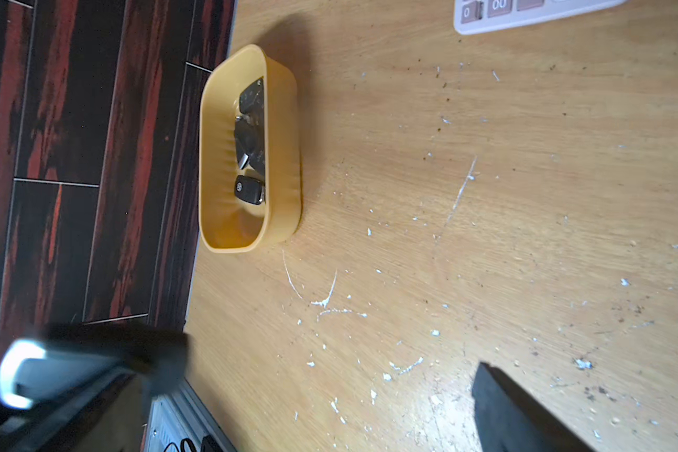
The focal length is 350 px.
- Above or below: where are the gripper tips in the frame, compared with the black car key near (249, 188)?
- below
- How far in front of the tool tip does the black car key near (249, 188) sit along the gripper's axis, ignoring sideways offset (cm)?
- ~39.0 centimetres
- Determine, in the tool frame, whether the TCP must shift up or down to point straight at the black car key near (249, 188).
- down
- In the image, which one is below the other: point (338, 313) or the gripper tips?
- the gripper tips
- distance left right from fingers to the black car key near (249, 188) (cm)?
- left by 7.5 centimetres
